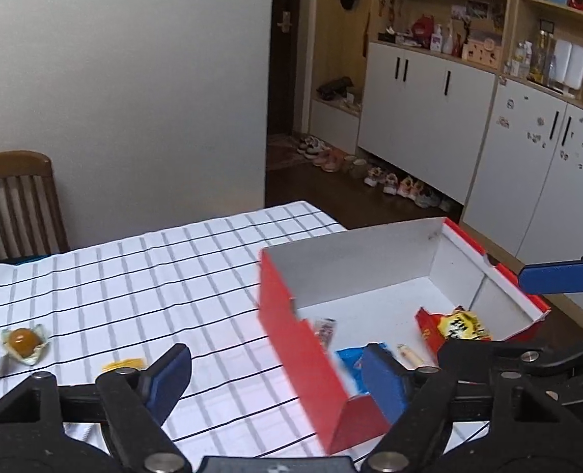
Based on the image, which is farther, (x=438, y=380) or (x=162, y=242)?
(x=162, y=242)

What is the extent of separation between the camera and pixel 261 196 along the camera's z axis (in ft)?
5.05

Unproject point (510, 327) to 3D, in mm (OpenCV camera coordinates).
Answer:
(274, 109, 410)

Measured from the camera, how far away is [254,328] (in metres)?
0.46

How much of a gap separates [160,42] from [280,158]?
6.157 ft

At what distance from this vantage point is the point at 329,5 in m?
2.66

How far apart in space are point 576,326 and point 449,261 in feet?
5.32

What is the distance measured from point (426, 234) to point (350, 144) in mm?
2405

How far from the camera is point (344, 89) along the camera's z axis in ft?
9.52

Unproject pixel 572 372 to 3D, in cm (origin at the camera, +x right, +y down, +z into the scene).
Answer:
(9.3, 4.3, 9.4)

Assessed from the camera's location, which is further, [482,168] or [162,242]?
[482,168]

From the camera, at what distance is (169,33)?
3.365 feet

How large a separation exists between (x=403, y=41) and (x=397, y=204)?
1.11 m

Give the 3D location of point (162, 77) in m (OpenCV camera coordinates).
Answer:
(-0.402, -0.512, 1.089)

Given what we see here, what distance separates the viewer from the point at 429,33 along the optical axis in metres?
2.19

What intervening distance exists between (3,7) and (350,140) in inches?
96.13

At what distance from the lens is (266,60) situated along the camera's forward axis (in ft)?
4.10

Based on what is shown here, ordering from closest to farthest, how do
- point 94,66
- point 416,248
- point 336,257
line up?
point 336,257, point 416,248, point 94,66

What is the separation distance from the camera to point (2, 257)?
1.00 meters

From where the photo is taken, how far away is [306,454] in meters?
0.32

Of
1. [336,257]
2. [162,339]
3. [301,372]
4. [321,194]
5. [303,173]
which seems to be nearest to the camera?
[301,372]

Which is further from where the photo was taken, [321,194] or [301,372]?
[321,194]

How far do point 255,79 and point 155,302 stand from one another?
1018 mm
